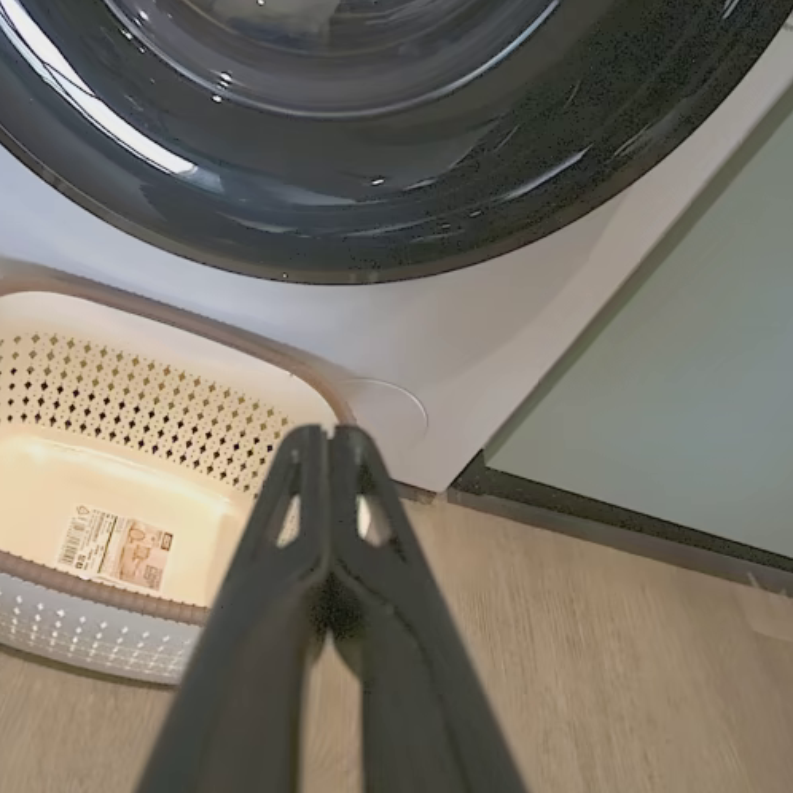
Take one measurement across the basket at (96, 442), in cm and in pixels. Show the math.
Actual size: about 25.2 cm
Edges: (19, 648), (150, 302)
Size in pixels = sqrt((150 - 19)^2 + (648 - 302)^2) = 370 px
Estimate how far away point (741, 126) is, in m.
0.46
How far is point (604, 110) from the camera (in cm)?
42.6
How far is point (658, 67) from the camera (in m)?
0.41
